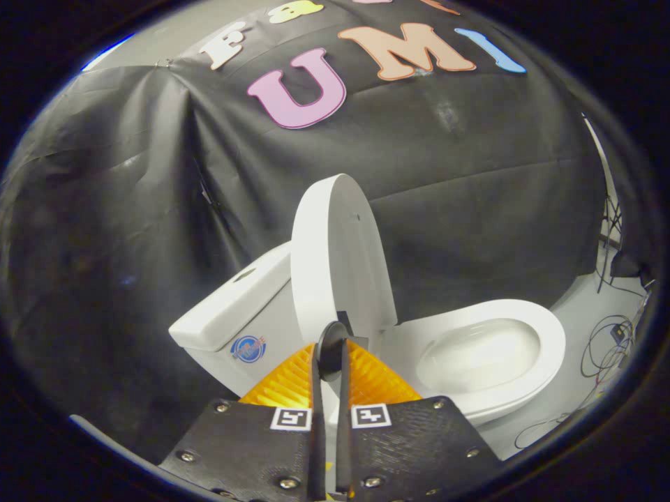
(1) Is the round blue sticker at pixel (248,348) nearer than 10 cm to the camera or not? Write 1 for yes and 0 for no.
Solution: 0
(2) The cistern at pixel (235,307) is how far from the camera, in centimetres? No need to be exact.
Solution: Close to 25 cm.
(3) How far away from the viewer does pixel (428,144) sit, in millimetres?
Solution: 564 mm from the camera.
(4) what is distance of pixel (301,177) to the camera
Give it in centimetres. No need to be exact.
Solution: It's about 71 cm away.
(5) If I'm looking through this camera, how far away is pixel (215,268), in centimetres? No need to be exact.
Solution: 60 cm from the camera.
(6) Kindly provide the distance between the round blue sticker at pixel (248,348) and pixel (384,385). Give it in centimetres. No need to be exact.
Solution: roughly 21 cm
